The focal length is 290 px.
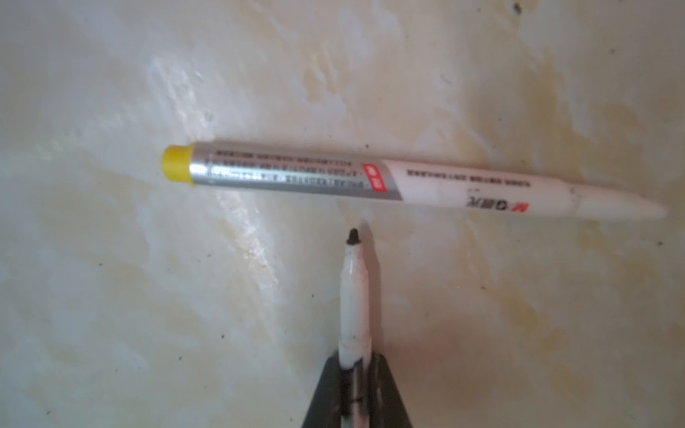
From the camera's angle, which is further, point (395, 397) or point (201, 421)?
point (201, 421)

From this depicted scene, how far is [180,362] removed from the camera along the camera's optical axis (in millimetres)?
101

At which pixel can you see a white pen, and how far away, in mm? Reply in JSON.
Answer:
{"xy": [355, 290], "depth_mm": 84}

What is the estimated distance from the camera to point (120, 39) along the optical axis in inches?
2.89

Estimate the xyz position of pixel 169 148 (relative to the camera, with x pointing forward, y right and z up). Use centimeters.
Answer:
(7.8, -4.5, 1.6)

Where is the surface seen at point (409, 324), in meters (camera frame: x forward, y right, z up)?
(0.093, 0.022, -0.033)

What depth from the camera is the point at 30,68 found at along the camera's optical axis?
0.076 m

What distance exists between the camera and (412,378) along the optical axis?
9.8cm

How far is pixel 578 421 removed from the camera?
0.101 metres

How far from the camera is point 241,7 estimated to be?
7.0cm

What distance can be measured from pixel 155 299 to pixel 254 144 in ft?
0.187

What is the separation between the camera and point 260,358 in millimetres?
99

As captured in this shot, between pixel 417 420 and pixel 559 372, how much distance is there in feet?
0.164

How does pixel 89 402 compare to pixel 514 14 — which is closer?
pixel 514 14

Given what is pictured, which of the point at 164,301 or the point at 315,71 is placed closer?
the point at 315,71

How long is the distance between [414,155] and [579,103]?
0.144ft

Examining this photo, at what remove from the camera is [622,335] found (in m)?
0.090

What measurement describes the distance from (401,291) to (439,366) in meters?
0.030
